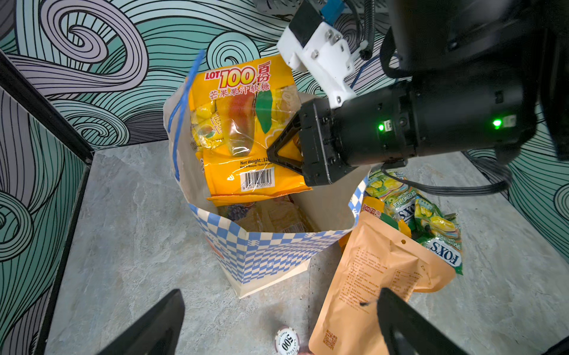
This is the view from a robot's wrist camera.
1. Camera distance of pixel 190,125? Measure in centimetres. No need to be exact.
The camera is 25 cm from pixel 190,125.
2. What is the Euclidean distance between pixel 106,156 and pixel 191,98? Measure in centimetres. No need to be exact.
It's about 49 cm.
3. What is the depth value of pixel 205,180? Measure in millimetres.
Approximately 258 mm.
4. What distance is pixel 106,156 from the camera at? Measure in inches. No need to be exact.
Roughly 22 in from the viewpoint.
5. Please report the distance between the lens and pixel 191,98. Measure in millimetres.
Approximately 241 mm.
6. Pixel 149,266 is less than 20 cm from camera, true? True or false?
false
